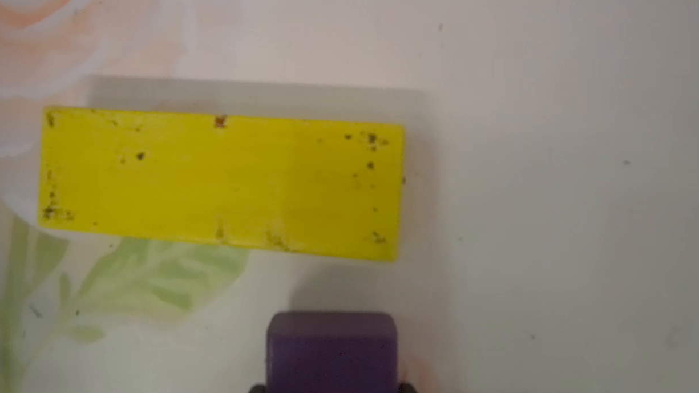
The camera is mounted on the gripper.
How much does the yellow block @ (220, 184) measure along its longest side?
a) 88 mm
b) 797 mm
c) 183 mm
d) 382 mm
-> a)
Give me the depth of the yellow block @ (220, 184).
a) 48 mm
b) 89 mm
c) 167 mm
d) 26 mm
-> b)
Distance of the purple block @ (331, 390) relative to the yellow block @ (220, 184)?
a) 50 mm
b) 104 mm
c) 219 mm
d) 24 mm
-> a)
